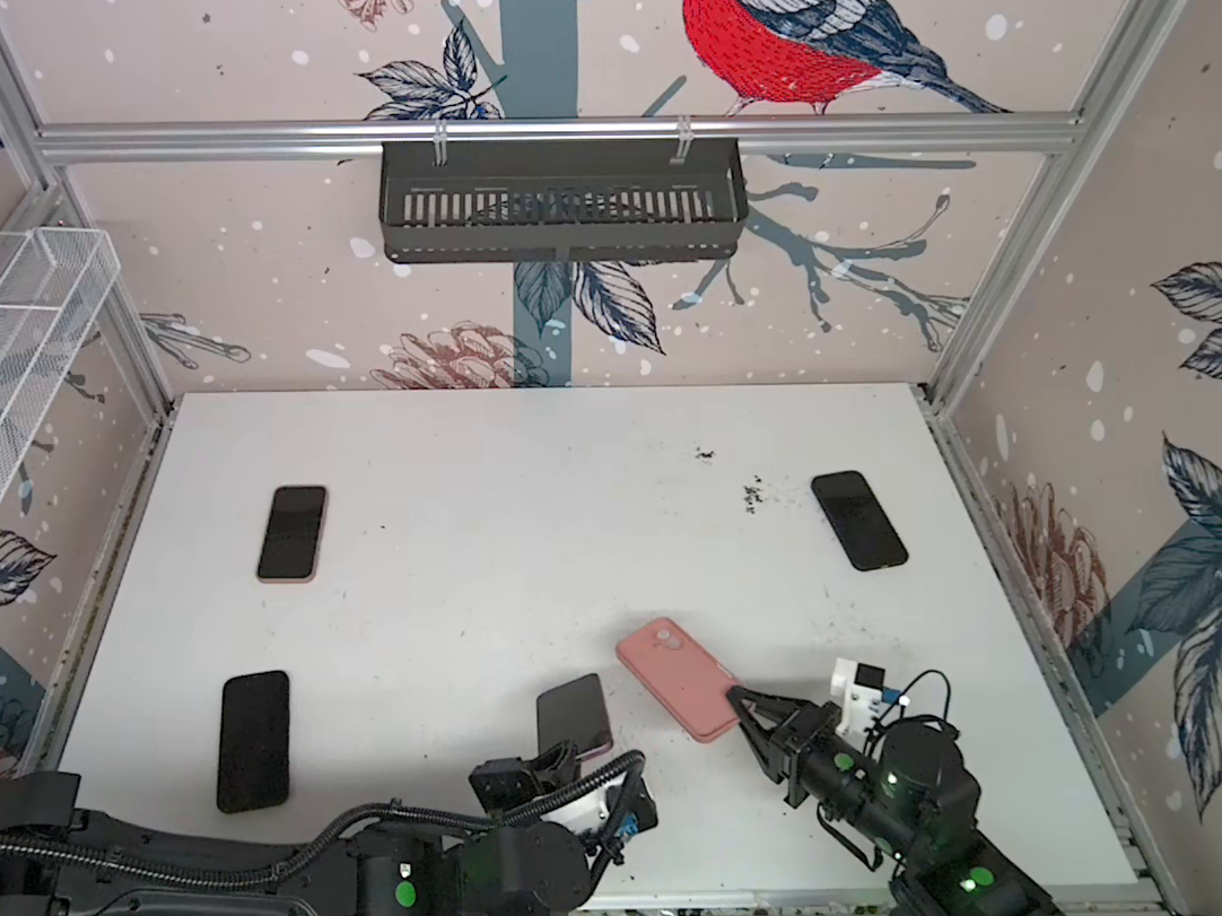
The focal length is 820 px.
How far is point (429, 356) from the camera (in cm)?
125.3
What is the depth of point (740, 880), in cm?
80.3
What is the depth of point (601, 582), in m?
1.032
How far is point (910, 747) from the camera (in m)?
0.642
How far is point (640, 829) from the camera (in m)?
0.607
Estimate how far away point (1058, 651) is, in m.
1.021
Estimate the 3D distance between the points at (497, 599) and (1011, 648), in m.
0.618
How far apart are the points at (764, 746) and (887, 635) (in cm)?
33.0
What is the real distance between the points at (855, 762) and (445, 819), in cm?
37.0
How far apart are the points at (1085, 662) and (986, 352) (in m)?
0.455
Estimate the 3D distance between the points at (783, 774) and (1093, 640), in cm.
49.3
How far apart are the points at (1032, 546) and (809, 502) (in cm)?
28.6
